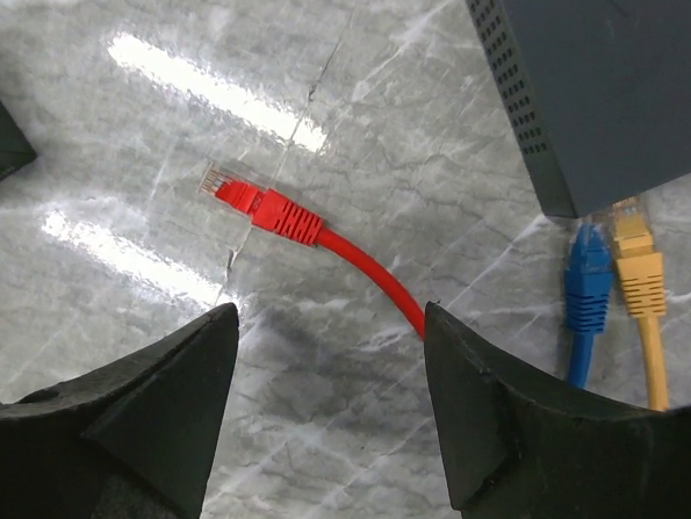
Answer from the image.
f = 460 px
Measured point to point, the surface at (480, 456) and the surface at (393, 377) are 3 inches apart.
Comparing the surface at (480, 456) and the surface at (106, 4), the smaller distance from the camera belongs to the surface at (480, 456).
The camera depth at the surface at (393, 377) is 7 inches.
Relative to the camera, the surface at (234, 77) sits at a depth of 6 inches.
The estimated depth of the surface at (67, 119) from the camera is 6 inches.
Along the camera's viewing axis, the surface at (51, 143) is 6 inches out.
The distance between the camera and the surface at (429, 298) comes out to 7 inches.
